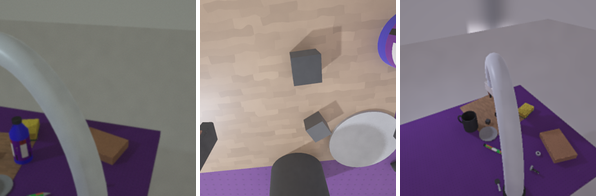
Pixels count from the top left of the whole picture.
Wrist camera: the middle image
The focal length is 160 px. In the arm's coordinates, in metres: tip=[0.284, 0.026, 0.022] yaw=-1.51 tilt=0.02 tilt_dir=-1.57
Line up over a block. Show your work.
Block: pixel (306, 67)
Going straight down, the gripper lands at: (295, 79)
Offset right in the image ≈ 0.010 m
Offset up in the image ≈ 0.012 m
Image right, in the arm's axes = (cos(yaw), sin(yaw)) = (cos(-1.51), sin(-1.51)) = (0.061, -0.998)
Image up, in the arm's axes = (-sin(yaw), cos(yaw)) = (0.998, 0.061)
Move = offset right × image right + offset up × image up = 0.010 × (0.061, -0.998) + 0.012 × (0.998, 0.061) = (0.013, -0.009) m
Target = tip + move = (0.284, 0.026) + (0.013, -0.009) = (0.297, 0.017) m
Distance to move = √(0.013² + (-0.009)²) = 0.016 m
Lined up before the move (within 0.02 m)? 0.016 < 0.02, so yes
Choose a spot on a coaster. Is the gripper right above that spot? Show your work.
Coaster: pixel (363, 138)
Going straight down, the gripper lands at: (295, 79)
Offset right in the image ≈ 0.099 m
Offset up in the image ≈ -0.100 m
Image right, in the arm's axes = (cos(yaw), sin(yaw)) = (cos(-1.51), sin(-1.51)) = (0.061, -0.998)
Image up, in the arm's axes = (-sin(yaw), cos(yaw)) = (0.998, 0.061)
Move = offset right × image right + offset up × image up = 0.099 × (0.061, -0.998) + (-0.100) × (0.998, 0.061) = (-0.094, -0.105) m
Target = tip + move = (0.284, 0.026) + (-0.094, -0.105) = (0.190, -0.079) m
Distance to move = √((-0.094)² + (-0.105)²) = 0.141 m
Lined up (within 0.02 m)? 0.141 ≥ 0.02, so no
